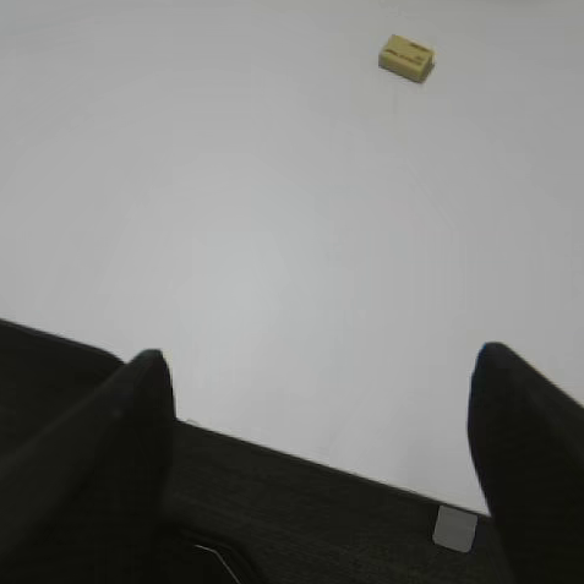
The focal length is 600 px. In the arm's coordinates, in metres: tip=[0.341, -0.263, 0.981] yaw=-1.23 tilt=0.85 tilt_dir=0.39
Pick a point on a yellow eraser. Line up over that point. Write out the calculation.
Yellow eraser: at (407, 58)
Going straight down, the gripper lands at: (343, 480)
Offset right in the picture: about 0.048 m
Offset up in the picture: about 0.262 m
Picture right, in the arm's axes = (cos(yaw), sin(yaw)) = (cos(-1.23), sin(-1.23)) = (0.334, -0.942)
Picture up, in the arm's axes = (-sin(yaw), cos(yaw)) = (0.942, 0.334)
Move = offset right * picture right + offset up * picture up = 0.048 * (0.334, -0.942) + 0.262 * (0.942, 0.334) = (0.263, 0.042) m
Target = tip + move = (0.341, -0.263) + (0.263, 0.042) = (0.604, -0.221) m
Length of the move = sqrt(0.263^2 + 0.042^2) = 0.266 m
Lined up before the move (within 0.02 m)? 0.266 >= 0.02, so no
